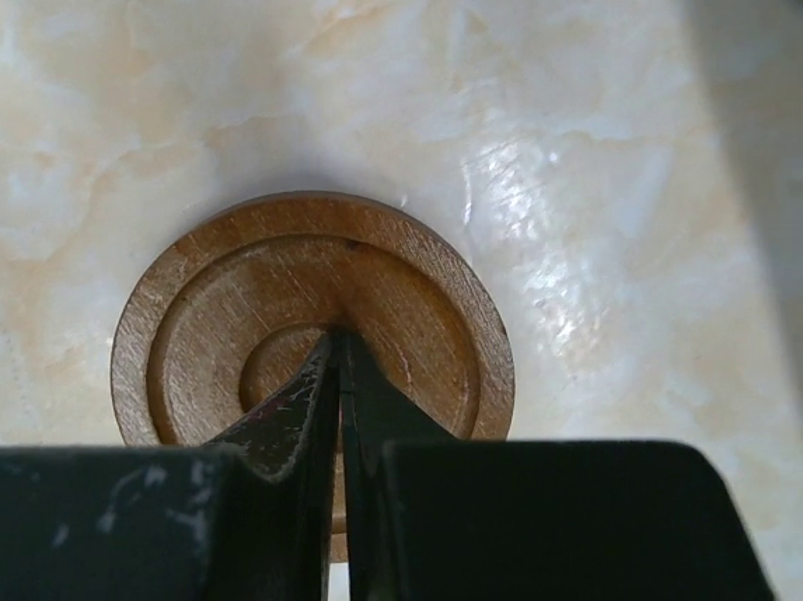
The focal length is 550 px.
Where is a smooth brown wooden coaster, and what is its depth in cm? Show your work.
Position in the image: (224, 314)
Edges: (119, 322), (496, 313)
Size in pixels = √((496 - 119)² + (322 - 313)²) = 377 px
Actual size ≈ 9.8 cm
Distance from the camera = focal length · actual size / size in pixels = 550 · 9.8 / 377 = 14.3 cm
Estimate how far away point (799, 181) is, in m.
0.142
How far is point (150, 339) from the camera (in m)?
0.144
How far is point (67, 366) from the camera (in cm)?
15.8
